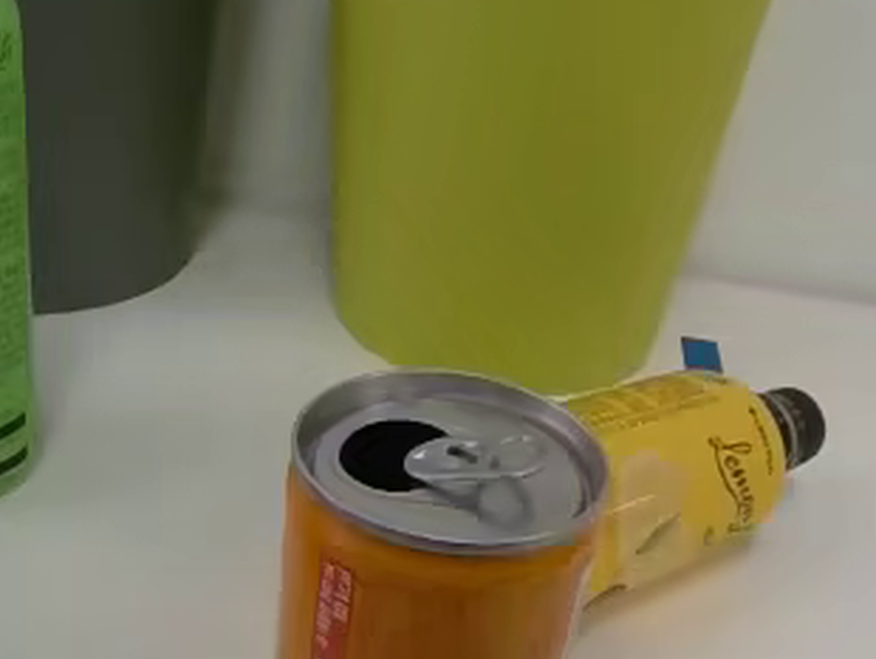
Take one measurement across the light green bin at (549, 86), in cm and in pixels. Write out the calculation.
Physical size ≈ 16.7 cm
Edge pixels: (328, 58), (725, 133)
Size in pixels = √((725 − 328)² + (133 − 58)²) = 404 px
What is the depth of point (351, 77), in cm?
44.8
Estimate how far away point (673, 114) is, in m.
0.43
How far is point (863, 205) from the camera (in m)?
0.62
